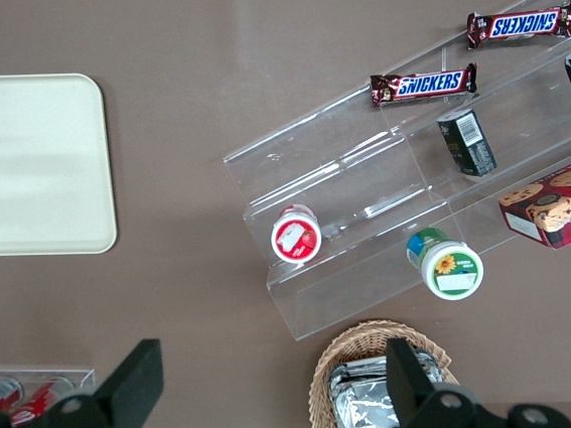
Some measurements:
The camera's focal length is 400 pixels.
The difference in camera distance, the spot at pixel (139, 242) minus the spot at pixel (331, 310), is 10.5 cm.
The spot at pixel (64, 240) lies at a distance from the spot at pixel (303, 284) of about 35.6 cm.
Straight-line distance, the spot at pixel (139, 242) to the spot at pixel (128, 46): 27.2 cm.
The distance of the spot at pixel (152, 13) from the spot at pixel (331, 310) is about 45.2 cm.
